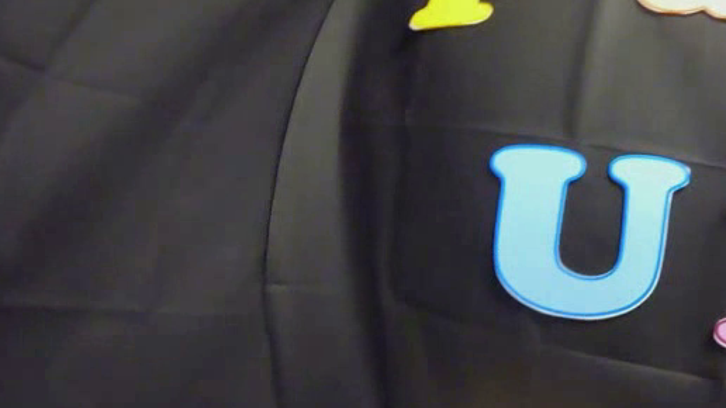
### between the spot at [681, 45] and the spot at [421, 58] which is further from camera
spot at [421, 58]

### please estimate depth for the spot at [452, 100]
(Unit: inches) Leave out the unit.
33.5

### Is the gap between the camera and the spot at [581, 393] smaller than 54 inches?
Yes.

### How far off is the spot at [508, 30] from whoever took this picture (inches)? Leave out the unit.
31.2

